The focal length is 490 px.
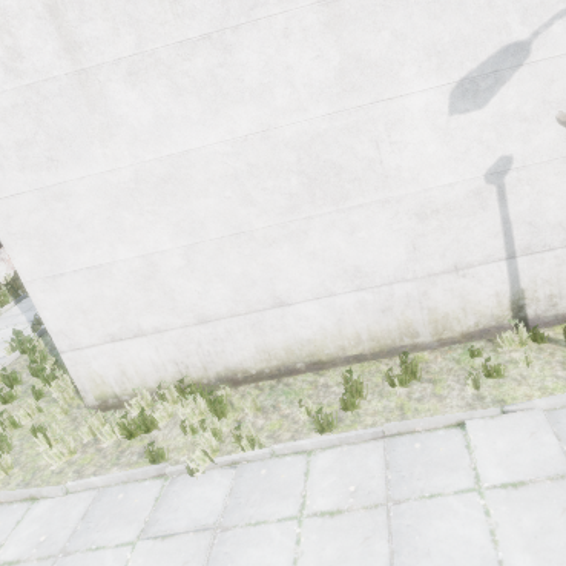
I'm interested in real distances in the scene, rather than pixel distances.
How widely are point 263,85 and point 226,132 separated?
837 mm

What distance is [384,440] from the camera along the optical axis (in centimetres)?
633

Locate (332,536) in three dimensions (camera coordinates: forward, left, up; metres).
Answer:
(5.38, -0.56, -2.65)

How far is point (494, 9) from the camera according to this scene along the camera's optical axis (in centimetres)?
561

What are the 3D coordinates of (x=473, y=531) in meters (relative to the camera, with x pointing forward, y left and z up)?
(4.84, -1.90, -2.43)

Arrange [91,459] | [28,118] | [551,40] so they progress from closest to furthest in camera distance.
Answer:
[551,40]
[28,118]
[91,459]

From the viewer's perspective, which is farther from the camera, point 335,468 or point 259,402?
point 259,402

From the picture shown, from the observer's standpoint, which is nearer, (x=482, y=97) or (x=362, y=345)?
(x=482, y=97)

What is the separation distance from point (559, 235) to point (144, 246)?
20.3ft

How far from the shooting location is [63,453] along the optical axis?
27.0ft

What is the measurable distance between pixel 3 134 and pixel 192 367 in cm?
445

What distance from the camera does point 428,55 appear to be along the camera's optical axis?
19.6ft

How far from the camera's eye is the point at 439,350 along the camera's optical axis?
7664mm

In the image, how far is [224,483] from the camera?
660cm

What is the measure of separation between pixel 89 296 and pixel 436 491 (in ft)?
19.4

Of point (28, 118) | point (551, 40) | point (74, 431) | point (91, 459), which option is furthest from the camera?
point (74, 431)

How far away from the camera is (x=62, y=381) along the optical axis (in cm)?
1030

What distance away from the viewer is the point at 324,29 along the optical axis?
606 cm

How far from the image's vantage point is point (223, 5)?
615 cm

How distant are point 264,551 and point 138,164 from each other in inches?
205

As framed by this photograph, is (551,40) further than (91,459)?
No

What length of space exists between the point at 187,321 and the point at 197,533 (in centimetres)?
321

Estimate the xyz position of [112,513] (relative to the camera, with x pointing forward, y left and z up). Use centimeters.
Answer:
(687, 211, -290)
